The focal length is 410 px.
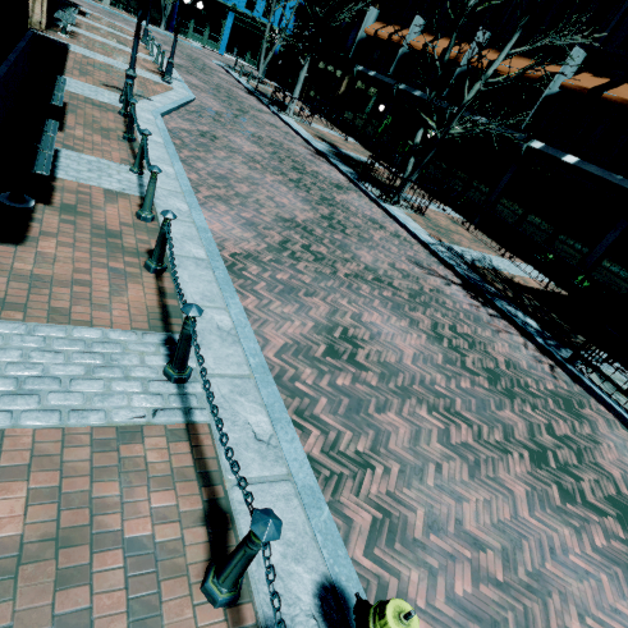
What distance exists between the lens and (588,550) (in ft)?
16.1

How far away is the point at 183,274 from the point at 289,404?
2.44m

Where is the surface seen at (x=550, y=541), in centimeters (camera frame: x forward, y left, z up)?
(476, -261, -254)

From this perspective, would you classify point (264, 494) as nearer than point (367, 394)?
Yes

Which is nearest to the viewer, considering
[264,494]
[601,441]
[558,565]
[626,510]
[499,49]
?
[264,494]

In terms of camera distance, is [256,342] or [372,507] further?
[256,342]

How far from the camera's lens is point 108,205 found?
6.37 metres

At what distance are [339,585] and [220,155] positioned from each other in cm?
1135

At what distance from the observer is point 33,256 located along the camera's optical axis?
4.62 metres

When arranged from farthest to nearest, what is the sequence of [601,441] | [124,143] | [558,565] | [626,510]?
[124,143] > [601,441] > [626,510] > [558,565]

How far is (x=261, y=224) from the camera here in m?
8.80

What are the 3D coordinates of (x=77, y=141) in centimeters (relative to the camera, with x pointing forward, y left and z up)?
(794, 479, 348)

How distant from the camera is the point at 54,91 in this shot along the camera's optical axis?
798 cm

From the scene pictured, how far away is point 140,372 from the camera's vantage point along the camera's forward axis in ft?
12.8

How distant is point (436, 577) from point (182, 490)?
2416mm

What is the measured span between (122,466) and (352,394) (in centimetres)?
302

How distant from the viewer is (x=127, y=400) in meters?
3.57

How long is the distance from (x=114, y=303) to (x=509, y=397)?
6.35 meters

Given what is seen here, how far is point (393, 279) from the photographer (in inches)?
371

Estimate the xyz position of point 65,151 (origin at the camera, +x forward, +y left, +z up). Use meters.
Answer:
(7.28, 4.62, 3.01)

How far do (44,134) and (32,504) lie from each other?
19.1ft

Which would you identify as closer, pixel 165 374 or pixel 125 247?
pixel 165 374

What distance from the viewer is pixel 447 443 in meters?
5.40
